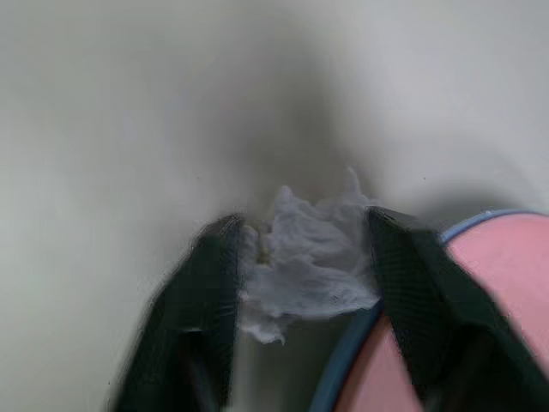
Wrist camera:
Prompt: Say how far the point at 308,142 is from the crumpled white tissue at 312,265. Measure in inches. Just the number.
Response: 1.8

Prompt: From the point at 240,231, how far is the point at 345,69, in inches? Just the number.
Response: 3.2

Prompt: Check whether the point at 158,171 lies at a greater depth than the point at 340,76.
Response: Nope.

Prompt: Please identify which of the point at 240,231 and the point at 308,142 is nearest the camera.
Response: point at 240,231

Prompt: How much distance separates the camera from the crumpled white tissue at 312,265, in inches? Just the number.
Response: 3.7

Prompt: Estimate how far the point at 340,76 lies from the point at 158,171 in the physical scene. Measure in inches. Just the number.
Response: 3.1

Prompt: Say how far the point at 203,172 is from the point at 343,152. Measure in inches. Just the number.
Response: 2.1

